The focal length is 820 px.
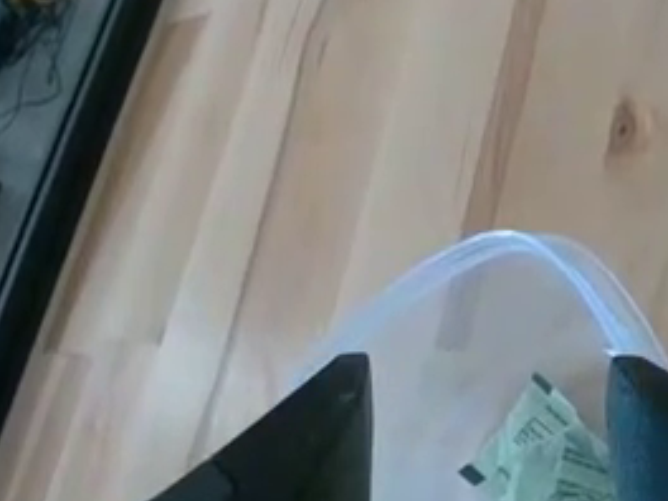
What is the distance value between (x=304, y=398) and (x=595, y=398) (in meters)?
0.129

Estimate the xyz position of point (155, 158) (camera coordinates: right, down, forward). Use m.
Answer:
(-0.080, -0.042, 0.383)

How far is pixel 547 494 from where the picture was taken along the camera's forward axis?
0.180 meters

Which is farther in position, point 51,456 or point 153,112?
point 153,112

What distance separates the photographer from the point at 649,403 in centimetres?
8.7

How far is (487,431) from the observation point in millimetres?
217

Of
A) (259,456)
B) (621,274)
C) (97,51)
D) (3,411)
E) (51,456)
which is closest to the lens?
(259,456)

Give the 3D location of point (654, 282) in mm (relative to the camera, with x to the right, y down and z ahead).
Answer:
(81, 8, 200)

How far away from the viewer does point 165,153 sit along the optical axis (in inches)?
14.90

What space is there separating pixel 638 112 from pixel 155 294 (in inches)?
8.15

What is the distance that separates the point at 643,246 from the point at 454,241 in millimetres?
61

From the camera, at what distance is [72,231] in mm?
405

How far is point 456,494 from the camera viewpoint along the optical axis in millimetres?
216

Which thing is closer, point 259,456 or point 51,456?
point 259,456

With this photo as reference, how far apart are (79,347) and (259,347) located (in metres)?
0.114

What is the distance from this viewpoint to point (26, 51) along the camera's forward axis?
2828mm

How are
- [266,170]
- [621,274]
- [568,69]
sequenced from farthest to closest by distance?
1. [266,170]
2. [568,69]
3. [621,274]

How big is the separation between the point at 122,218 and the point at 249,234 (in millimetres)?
91

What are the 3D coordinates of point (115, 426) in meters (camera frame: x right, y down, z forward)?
(-0.084, 0.069, 0.329)

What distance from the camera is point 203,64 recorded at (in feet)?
1.264

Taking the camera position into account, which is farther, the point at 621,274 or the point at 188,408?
the point at 188,408

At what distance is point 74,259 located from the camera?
39.6 centimetres

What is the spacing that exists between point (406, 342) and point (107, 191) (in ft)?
0.680
